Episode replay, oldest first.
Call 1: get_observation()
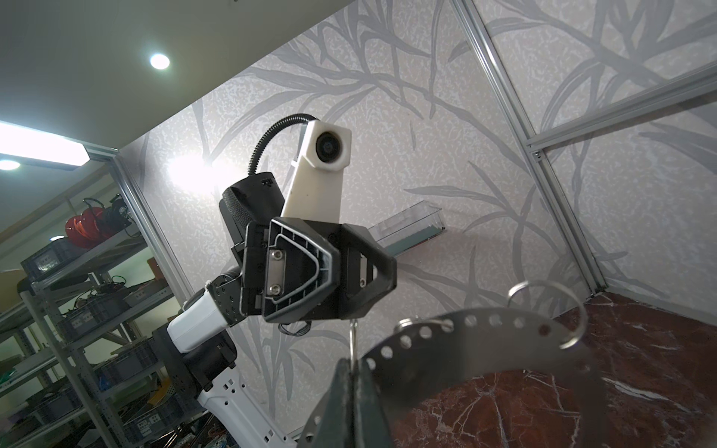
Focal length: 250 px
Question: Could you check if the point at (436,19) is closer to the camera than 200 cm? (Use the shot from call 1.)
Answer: yes

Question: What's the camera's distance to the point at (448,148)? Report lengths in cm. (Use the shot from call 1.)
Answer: approx. 69.5 cm

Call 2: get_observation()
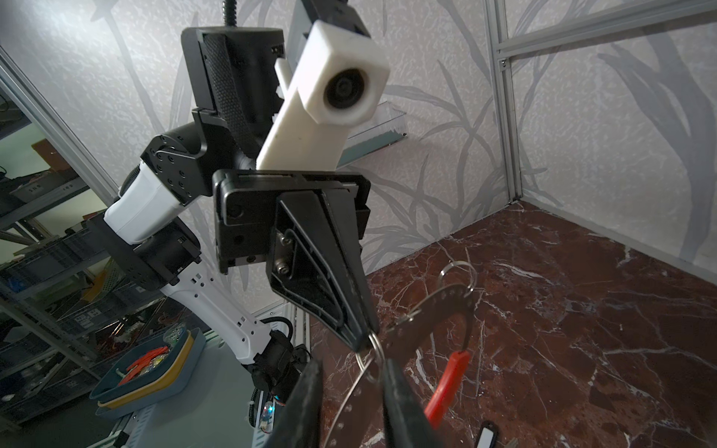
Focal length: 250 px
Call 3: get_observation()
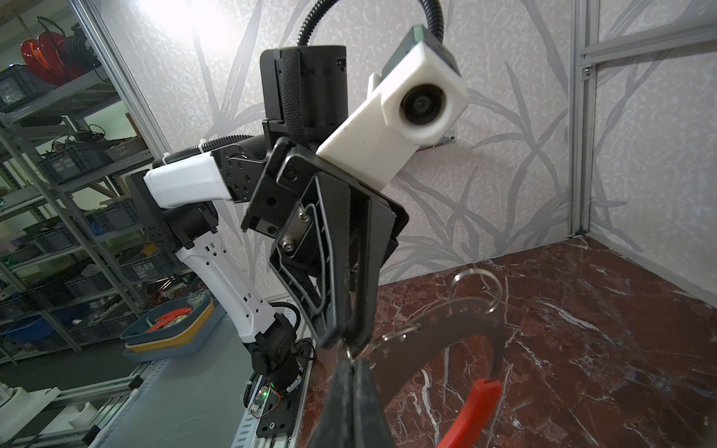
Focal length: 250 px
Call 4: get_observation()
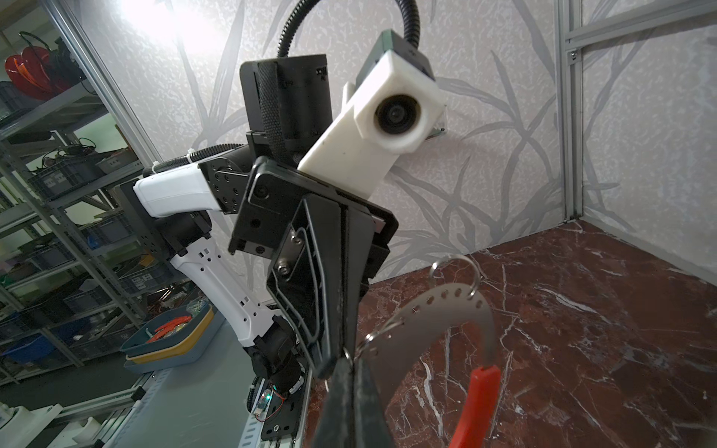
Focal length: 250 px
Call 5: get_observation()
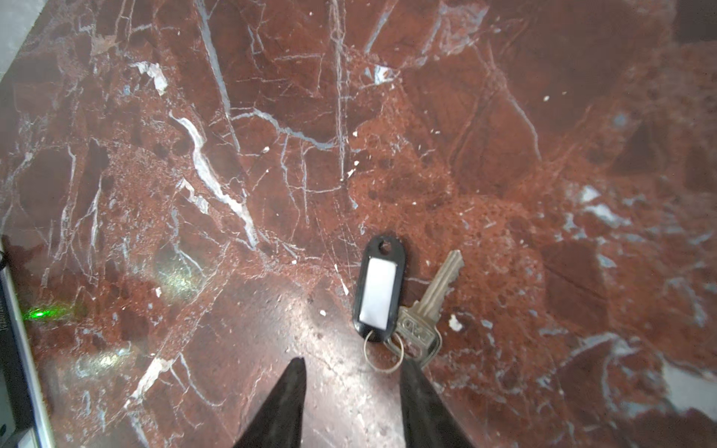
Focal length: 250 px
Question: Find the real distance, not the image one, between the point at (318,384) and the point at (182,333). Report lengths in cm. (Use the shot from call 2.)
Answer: approx. 85.6 cm

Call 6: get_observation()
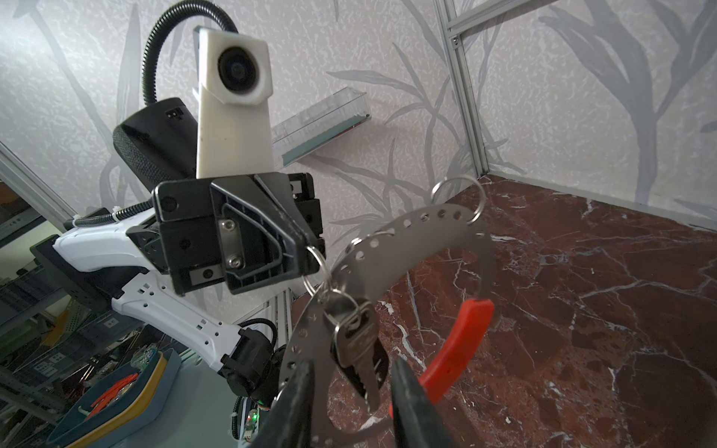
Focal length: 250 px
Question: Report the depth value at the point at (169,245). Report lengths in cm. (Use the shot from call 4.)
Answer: approx. 39.8 cm

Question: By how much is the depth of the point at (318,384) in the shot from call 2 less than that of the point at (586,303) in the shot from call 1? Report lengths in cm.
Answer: 54.3 cm

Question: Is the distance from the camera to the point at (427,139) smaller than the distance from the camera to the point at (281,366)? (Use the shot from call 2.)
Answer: no

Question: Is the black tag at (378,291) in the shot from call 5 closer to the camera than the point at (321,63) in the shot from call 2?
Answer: no

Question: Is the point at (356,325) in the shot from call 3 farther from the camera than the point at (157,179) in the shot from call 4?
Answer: no

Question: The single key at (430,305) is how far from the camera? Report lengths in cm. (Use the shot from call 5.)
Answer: approx. 11.7 cm

